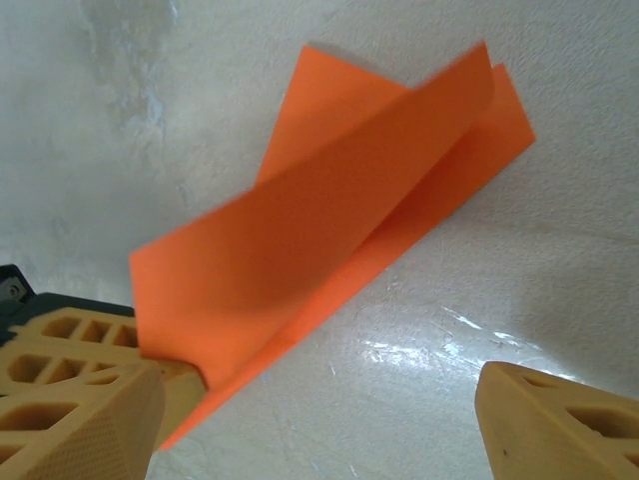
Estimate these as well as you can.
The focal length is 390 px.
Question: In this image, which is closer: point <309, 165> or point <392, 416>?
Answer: Point <309, 165> is in front.

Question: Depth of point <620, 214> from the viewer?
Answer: The camera is 8.8 cm from point <620, 214>.

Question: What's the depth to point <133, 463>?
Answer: Roughly 8.1 cm from the viewpoint.

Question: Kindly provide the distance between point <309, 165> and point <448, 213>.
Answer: Looks like 4.6 cm.

